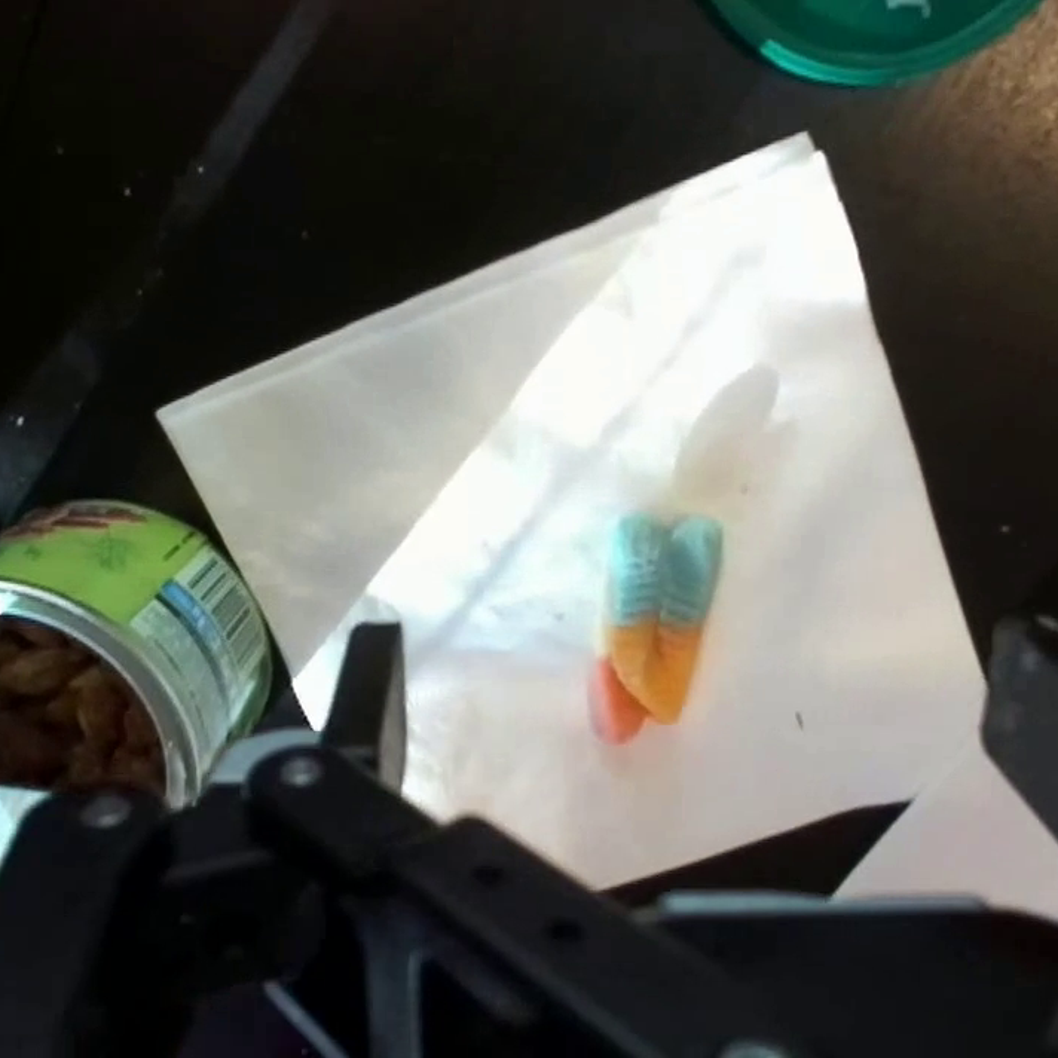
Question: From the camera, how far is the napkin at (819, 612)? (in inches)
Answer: 10.9 in

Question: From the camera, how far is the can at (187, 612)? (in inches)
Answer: 9.9 in

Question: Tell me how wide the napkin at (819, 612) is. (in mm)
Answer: 171 mm

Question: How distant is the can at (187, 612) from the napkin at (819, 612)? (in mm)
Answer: 156 mm

